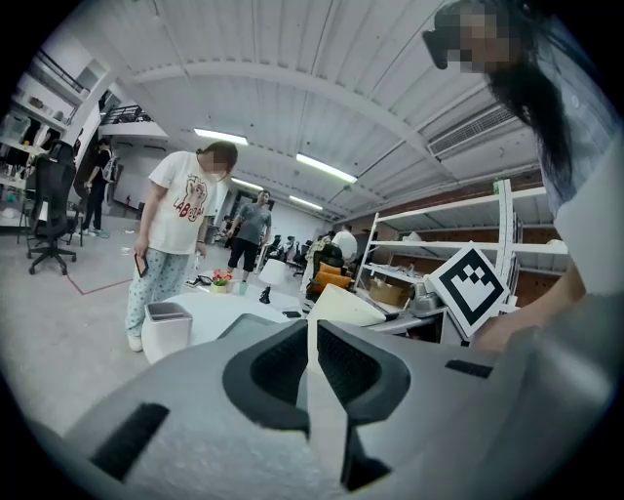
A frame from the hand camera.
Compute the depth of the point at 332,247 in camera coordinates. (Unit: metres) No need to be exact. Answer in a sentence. The point at 332,247 sits 2.2 metres from the camera.
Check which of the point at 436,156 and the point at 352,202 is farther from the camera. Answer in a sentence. Between the point at 436,156 and the point at 352,202, the more distant from the lens is the point at 352,202.
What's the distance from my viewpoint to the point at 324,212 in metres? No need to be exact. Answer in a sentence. From the lens, the point at 324,212 is about 5.5 metres away.
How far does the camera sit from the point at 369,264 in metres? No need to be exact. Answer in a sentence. From the lens, the point at 369,264 is about 2.5 metres away.
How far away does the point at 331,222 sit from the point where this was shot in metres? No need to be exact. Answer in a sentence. The range from the camera to the point at 331,222 is 5.6 metres.
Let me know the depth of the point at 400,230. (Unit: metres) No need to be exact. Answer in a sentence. Measured from the camera, the point at 400,230 is 2.6 metres away.
